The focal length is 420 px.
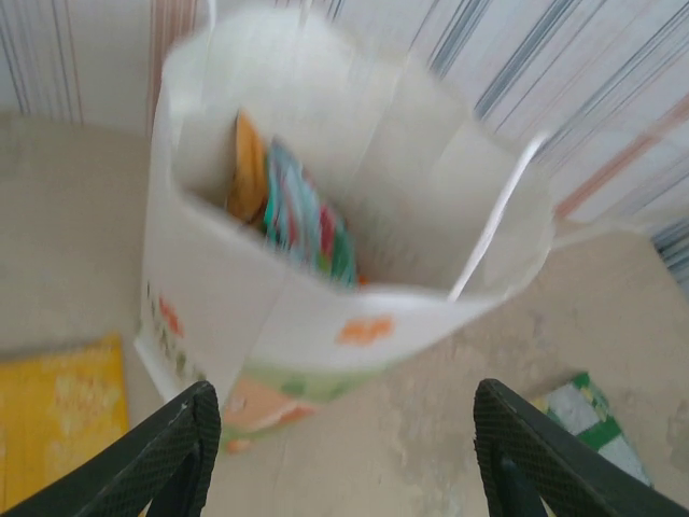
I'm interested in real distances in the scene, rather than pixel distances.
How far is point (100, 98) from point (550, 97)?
20.19 inches

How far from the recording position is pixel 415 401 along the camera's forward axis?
1.408 ft

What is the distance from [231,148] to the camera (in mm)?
288

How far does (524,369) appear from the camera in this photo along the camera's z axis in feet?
1.658

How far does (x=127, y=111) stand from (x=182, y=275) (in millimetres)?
360

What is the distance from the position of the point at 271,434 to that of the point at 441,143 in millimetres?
275

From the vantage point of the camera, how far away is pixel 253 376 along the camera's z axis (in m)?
0.205

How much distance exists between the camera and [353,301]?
0.491 feet

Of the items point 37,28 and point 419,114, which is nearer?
point 419,114

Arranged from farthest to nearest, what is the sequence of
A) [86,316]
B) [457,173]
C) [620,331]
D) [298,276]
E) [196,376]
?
[620,331] → [86,316] → [457,173] → [196,376] → [298,276]

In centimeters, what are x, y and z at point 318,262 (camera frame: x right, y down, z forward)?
(-1.4, 0.4, 26.8)

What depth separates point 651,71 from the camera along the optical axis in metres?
0.486

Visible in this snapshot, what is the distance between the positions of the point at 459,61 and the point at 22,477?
521 mm

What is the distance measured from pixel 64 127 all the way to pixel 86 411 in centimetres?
31.1

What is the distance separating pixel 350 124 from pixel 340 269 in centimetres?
11.5

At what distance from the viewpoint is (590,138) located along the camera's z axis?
56.6 cm

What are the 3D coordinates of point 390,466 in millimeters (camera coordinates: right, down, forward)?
(46, 194, 384)

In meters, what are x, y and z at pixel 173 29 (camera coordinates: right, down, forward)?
(-0.156, -0.212, 0.390)

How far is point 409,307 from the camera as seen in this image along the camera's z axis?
16.3cm

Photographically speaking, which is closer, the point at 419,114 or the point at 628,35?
the point at 419,114

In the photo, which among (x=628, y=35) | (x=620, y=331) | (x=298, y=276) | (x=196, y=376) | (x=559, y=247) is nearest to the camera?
(x=298, y=276)

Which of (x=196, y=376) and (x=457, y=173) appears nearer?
(x=196, y=376)

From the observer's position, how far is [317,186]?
0.378 m
